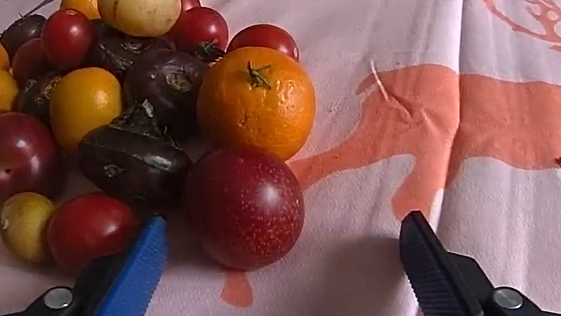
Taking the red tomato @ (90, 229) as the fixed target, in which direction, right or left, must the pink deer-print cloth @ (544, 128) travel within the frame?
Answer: Left.
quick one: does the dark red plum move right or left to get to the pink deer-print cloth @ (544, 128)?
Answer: Right.
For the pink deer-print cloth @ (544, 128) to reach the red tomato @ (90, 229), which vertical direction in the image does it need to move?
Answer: Down.
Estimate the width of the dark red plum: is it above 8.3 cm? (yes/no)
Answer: No.
